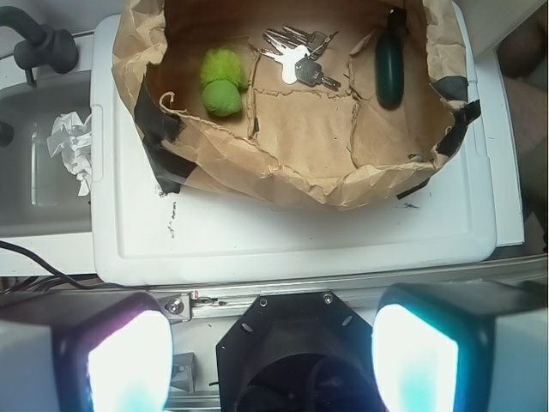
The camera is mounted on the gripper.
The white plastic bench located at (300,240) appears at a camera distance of 28.5 centimeters.
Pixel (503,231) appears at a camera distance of 28.0 centimeters.
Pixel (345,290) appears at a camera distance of 28.1 centimeters.
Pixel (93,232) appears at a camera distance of 28.6 centimeters.
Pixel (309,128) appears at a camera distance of 29.1 centimeters.
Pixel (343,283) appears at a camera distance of 28.2 centimeters.
